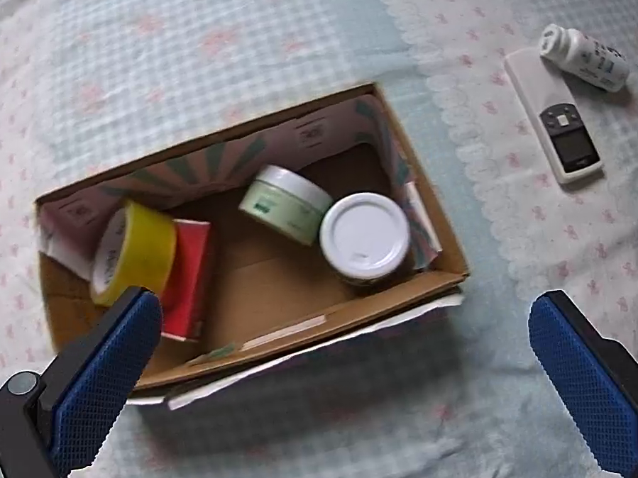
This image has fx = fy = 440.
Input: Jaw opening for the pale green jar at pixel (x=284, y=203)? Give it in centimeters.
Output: 6.6
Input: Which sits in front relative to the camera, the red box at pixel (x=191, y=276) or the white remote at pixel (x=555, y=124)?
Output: red box
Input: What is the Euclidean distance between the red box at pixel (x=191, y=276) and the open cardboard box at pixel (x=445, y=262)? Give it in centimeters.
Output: 21.0
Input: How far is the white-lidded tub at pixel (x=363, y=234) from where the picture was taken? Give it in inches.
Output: 13.9
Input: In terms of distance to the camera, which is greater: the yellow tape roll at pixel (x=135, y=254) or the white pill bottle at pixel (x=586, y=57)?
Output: white pill bottle
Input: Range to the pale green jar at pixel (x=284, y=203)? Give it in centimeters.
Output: 35.1
